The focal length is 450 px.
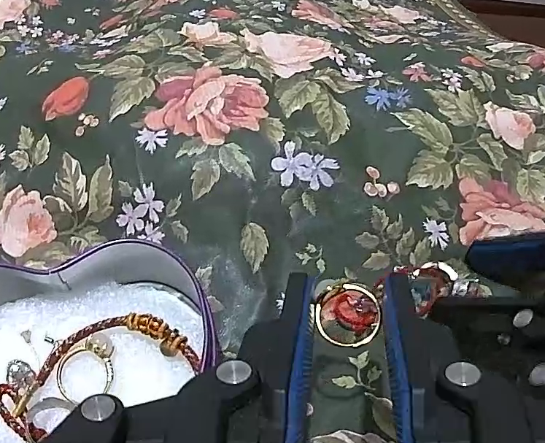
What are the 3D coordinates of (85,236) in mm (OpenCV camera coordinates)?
(-83, 8, 187)

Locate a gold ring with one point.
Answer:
[86,366]

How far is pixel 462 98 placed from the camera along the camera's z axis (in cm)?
22.8

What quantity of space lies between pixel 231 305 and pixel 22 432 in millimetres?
96

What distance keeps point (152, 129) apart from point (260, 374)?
14.4 centimetres

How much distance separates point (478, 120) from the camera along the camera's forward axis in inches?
8.78

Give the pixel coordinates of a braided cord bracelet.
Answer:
(157, 330)

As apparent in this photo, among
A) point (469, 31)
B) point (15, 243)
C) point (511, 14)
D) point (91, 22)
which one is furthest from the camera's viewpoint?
point (511, 14)

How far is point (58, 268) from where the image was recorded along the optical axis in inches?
5.89

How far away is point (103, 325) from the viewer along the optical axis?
0.143 m

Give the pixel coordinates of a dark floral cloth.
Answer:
(219, 55)

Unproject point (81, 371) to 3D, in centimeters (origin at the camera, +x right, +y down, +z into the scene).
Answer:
(-6.3, 4.9, 13.1)

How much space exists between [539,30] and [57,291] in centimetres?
229.1

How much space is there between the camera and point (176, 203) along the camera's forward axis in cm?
18.9

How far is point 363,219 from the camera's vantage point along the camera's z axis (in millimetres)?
193

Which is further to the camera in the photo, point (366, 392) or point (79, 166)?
point (79, 166)

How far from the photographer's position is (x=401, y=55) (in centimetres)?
26.5

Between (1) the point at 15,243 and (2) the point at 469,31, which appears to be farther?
(2) the point at 469,31

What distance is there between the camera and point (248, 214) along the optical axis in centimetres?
18.9

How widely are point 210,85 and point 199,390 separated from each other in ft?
0.570
